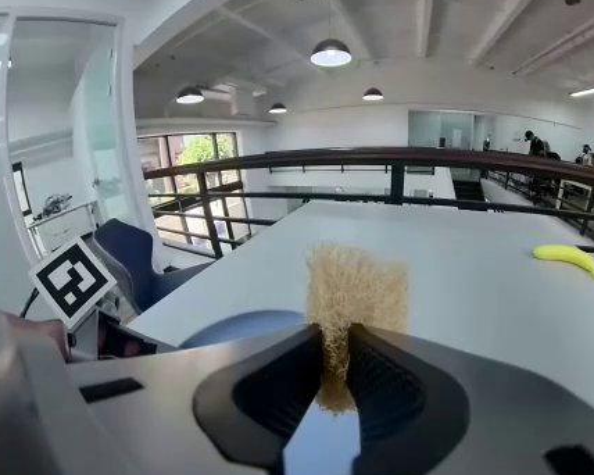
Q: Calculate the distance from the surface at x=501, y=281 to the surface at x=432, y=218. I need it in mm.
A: ~386mm
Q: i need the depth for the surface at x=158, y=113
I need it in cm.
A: ~417cm
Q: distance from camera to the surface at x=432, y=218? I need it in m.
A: ~0.65m
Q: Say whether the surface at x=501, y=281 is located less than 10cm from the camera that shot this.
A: No
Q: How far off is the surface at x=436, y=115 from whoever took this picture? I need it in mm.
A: ~4869mm
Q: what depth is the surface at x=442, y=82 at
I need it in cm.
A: ~412cm
